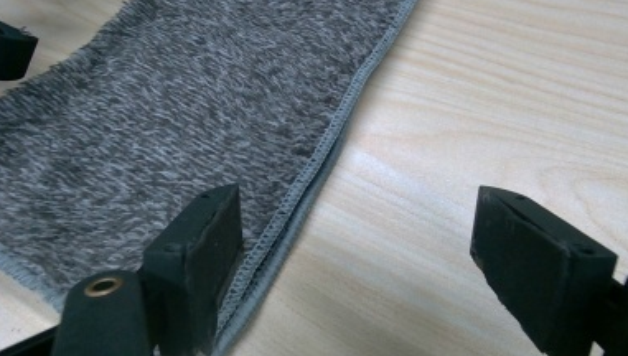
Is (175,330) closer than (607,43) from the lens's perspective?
Yes

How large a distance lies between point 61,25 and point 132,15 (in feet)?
0.196

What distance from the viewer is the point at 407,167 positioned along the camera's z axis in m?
0.146

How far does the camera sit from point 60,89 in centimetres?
16.9

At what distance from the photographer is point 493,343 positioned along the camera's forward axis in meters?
0.113

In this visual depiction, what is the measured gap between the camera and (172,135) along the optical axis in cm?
15.6

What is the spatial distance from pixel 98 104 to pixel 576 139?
0.209 m

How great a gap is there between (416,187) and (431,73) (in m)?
0.061

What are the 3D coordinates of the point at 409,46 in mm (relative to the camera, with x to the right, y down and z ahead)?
(48, -65, 177)

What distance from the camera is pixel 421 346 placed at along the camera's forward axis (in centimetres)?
11.5

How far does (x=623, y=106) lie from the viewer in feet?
0.487

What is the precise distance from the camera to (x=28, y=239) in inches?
5.31

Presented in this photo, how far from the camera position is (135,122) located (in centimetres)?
16.1

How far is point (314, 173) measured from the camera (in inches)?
5.58

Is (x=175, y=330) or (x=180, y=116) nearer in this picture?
(x=175, y=330)

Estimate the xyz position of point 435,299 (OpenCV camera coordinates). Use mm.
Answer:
(42, 42, 121)

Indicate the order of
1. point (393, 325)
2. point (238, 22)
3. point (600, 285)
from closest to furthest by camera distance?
point (600, 285), point (393, 325), point (238, 22)

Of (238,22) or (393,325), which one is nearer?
(393,325)

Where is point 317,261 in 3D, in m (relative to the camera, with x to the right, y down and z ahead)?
(0.001, 0.031, 0.132)

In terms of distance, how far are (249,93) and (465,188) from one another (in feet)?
0.332

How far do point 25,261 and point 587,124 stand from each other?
22.6cm

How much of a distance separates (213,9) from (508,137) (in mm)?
158

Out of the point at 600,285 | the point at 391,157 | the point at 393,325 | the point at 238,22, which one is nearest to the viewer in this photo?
the point at 600,285
